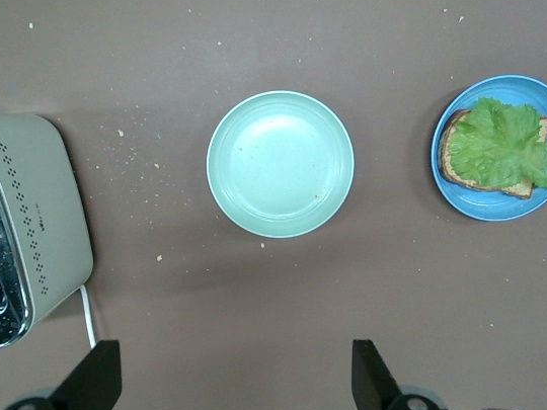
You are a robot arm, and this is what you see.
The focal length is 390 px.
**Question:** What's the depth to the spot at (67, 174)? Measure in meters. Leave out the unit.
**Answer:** 0.508

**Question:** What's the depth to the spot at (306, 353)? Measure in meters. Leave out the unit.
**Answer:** 0.606

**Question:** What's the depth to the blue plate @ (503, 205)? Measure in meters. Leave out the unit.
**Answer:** 0.562

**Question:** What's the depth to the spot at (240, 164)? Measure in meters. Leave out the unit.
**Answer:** 0.543

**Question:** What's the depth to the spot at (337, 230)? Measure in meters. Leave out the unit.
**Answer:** 0.572

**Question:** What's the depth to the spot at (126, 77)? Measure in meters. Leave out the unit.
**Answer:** 0.517

